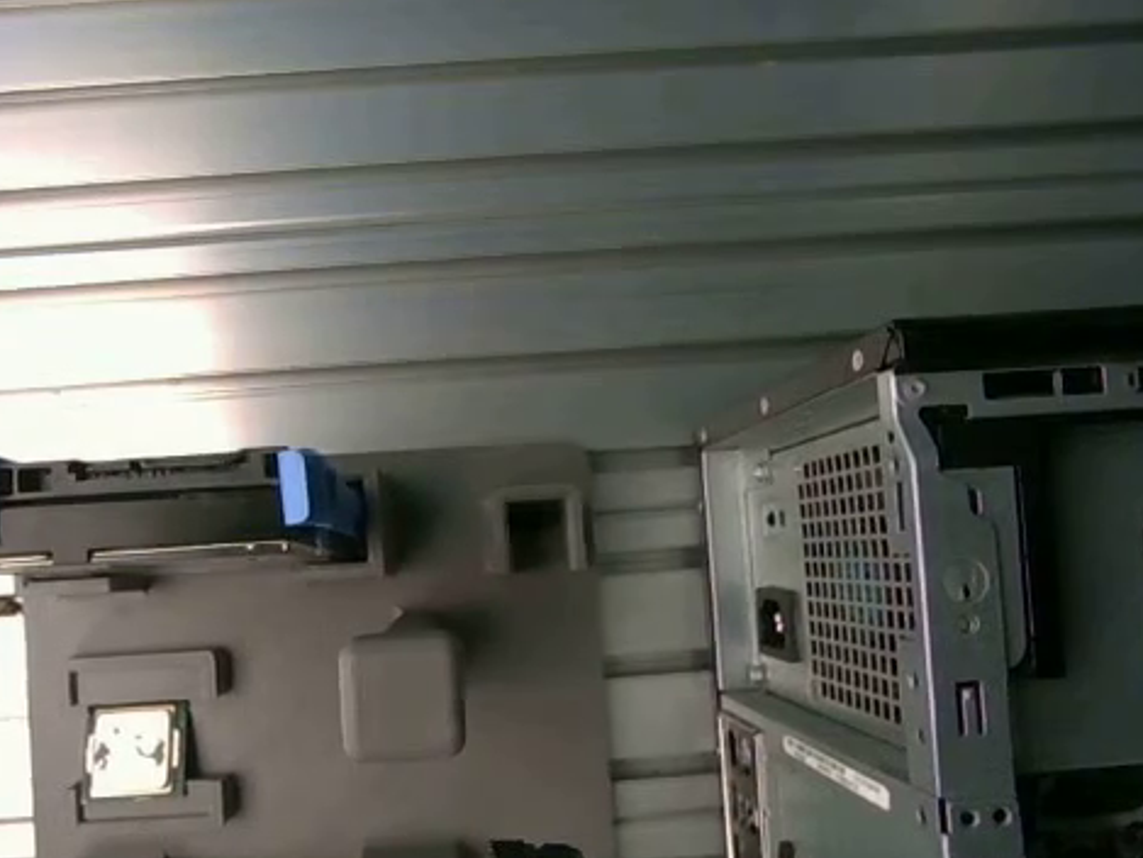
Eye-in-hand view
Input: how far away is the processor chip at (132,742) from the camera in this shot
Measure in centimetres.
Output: around 35.5 centimetres
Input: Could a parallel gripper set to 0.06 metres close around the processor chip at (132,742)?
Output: yep
